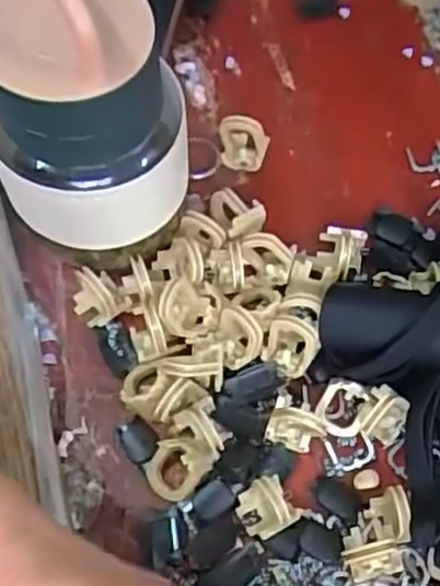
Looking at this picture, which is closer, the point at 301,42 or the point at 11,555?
the point at 11,555

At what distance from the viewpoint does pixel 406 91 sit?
1.257ft

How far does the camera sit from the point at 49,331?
317 millimetres

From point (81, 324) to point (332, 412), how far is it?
119 millimetres

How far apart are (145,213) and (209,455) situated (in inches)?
4.02

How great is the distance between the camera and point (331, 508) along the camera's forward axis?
0.28 m

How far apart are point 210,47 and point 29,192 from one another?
0.16 m

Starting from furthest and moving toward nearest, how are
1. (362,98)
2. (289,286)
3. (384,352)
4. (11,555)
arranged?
1. (362,98)
2. (289,286)
3. (384,352)
4. (11,555)

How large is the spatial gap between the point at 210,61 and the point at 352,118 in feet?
0.27

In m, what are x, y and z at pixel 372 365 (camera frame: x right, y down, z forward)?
(0.063, 0.030, 0.281)

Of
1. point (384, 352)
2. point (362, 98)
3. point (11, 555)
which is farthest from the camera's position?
point (362, 98)

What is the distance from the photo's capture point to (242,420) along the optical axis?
295 millimetres

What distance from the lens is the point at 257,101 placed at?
377 mm

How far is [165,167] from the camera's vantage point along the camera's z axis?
10.95 inches

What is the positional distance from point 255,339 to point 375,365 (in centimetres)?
5.4

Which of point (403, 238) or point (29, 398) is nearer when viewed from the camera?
point (29, 398)

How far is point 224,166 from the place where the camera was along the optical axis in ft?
1.17

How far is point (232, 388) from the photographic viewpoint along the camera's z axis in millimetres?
296

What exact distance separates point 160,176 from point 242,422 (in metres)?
0.11

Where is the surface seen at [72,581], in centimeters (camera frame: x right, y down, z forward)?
(-4.1, 8.1, 19.2)

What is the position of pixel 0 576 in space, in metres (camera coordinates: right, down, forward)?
(-0.063, 0.082, 0.199)

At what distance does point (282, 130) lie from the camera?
370 millimetres

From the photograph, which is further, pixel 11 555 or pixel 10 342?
pixel 10 342
